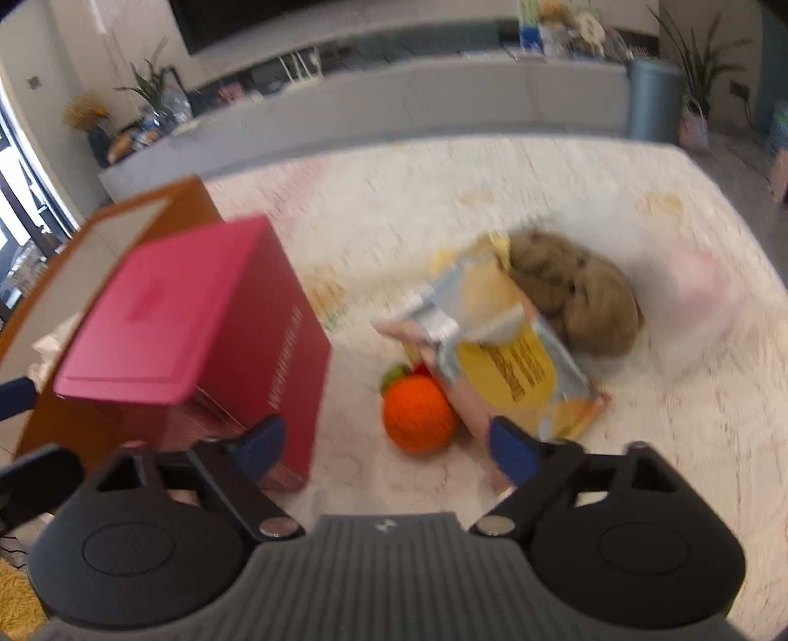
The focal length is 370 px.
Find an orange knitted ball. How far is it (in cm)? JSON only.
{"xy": [419, 412], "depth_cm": 18.6}
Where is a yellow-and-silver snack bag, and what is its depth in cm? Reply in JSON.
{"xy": [508, 355], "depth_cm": 18.0}
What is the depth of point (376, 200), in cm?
38.2
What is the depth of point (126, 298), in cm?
16.6
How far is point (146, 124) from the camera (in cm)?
157.4
